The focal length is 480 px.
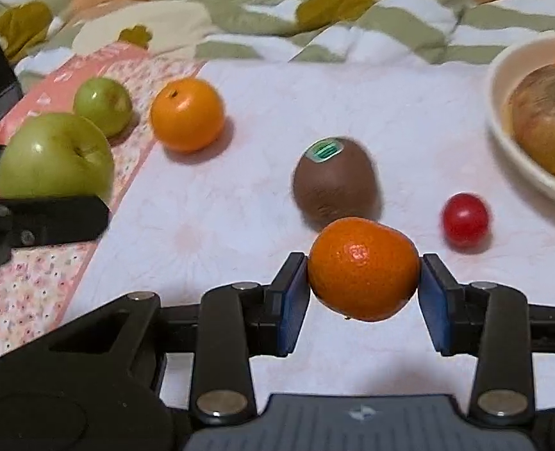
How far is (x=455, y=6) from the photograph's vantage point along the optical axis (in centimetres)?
72.5

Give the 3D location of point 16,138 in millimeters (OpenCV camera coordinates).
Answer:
(-108, -30, 172)

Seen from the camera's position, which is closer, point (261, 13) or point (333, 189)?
point (333, 189)

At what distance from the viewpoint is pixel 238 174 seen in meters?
0.35

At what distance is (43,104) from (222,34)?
44.3 cm

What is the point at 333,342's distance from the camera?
25.9 centimetres

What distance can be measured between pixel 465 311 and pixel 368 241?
4.0cm

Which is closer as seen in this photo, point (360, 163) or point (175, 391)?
point (175, 391)

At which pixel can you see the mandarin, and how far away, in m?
(364, 267), 0.131 m

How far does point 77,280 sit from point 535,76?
1.114ft

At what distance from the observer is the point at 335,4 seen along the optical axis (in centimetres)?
76.4

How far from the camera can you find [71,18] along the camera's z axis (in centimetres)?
91.7

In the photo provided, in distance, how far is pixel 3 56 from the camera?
847 mm

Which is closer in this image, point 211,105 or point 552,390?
point 552,390

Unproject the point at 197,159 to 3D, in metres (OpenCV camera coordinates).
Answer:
(-0.062, -0.049, 0.363)

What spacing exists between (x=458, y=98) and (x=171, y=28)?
2.059 ft

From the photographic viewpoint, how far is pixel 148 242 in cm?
32.5

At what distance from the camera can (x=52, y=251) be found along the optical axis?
1.101ft
